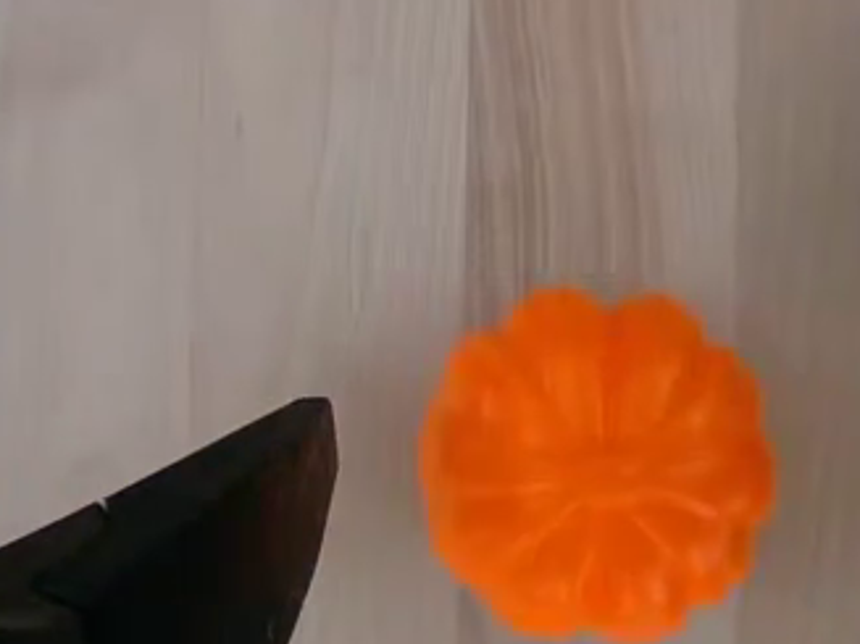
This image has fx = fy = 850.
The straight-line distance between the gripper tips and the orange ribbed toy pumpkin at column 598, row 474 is 0.2in.
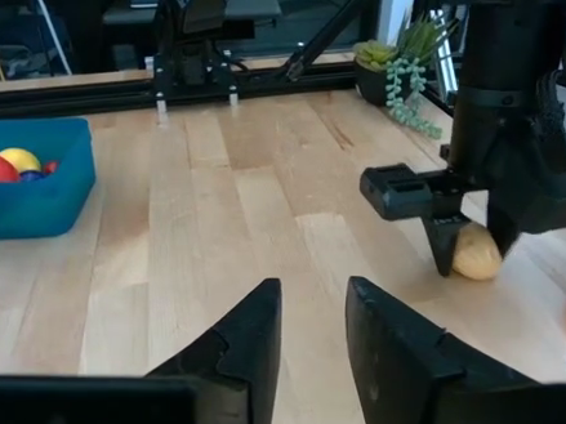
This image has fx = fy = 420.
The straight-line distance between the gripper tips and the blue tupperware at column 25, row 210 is 13.6in.
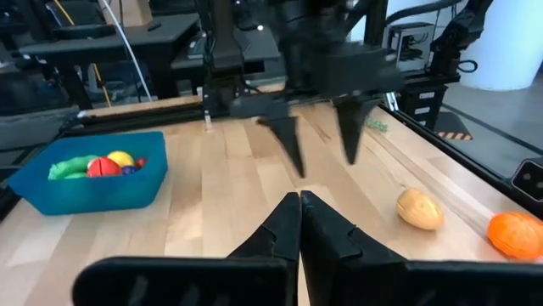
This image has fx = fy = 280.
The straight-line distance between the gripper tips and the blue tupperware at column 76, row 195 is 15.5in.
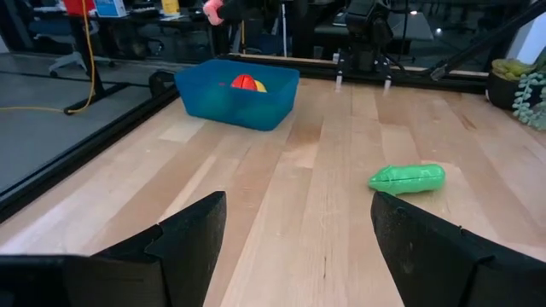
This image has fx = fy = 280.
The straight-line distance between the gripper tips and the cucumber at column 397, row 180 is 8.9in.
